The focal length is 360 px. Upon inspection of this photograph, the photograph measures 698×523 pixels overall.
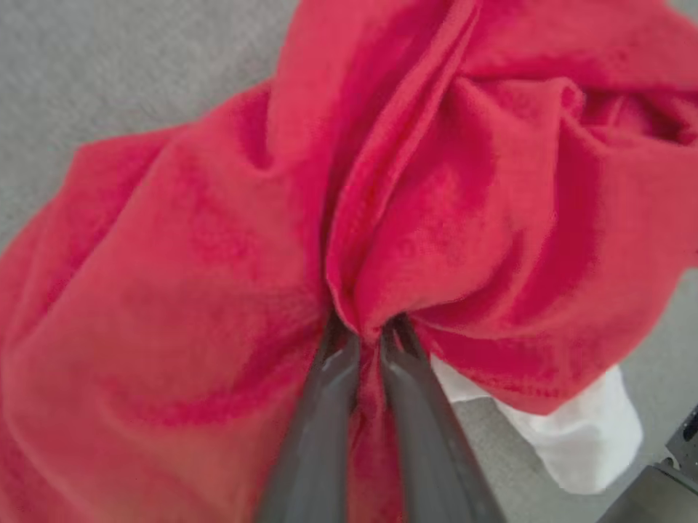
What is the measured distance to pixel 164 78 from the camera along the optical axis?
121 mm

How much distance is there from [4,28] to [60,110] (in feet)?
0.121

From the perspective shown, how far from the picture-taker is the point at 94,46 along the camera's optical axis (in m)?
0.120

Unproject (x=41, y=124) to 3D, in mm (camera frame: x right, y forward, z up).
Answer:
(-104, 121, 46)

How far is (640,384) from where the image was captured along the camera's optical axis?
15.6 centimetres

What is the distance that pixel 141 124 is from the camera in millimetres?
122

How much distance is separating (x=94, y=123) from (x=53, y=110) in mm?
15

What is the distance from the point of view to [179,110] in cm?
12.2

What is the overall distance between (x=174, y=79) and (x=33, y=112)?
4.9cm

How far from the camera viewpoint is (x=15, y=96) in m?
0.121

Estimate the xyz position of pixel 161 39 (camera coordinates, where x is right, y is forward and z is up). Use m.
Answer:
(-0.064, 0.120, 0.075)

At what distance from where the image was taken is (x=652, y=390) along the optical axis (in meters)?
0.158

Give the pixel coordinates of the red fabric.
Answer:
(460,219)

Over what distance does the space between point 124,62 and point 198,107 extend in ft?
0.096

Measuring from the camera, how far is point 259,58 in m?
0.121
